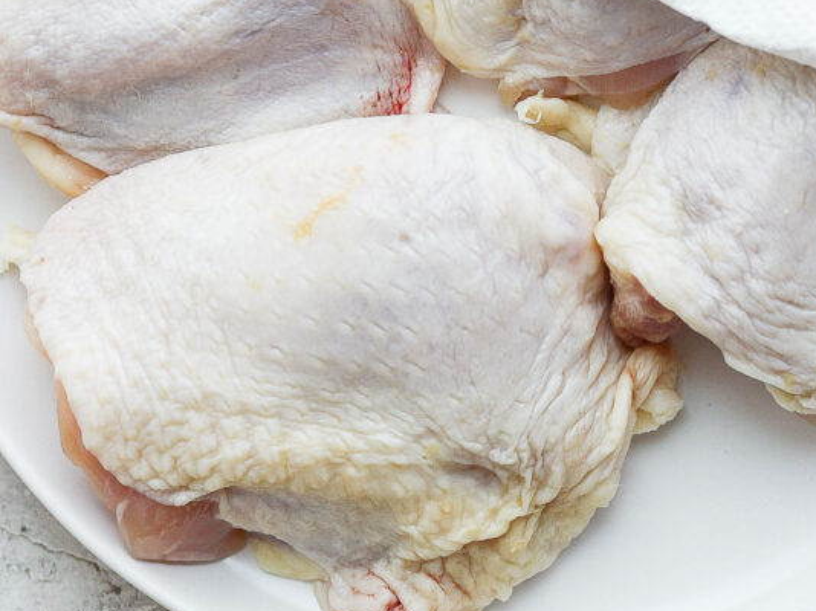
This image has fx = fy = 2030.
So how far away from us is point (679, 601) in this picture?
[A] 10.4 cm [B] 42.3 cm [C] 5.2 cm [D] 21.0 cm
B
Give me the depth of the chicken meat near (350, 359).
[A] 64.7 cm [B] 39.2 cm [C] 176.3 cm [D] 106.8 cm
B
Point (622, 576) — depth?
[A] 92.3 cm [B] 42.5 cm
B
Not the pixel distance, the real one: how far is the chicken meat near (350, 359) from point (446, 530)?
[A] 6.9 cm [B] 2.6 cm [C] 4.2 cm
C
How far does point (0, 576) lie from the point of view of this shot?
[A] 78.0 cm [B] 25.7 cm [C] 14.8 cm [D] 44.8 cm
D
